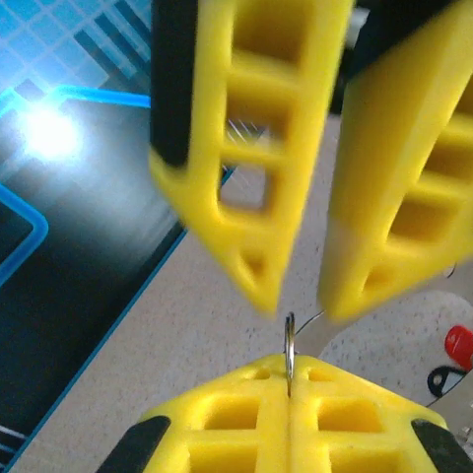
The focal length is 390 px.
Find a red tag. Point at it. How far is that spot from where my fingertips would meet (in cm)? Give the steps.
Where the fingertips would meet: at (289, 376), depth ≈ 9.3 cm
Red tag: at (463, 349), depth ≈ 24.6 cm
Ahead = object depth - fingertip depth = 24.6 - 9.3 = 15.3 cm
Right of the fingertips ≈ 11.4 cm
Down from the fingertips ≈ 3.9 cm
Total distance = √(ahead² + right² + down²) = √(15.3² + 11.4² + 3.9²) = 19.5 cm
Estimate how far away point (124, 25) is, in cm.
58.4
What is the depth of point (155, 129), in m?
0.055
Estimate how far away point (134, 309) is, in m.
0.545
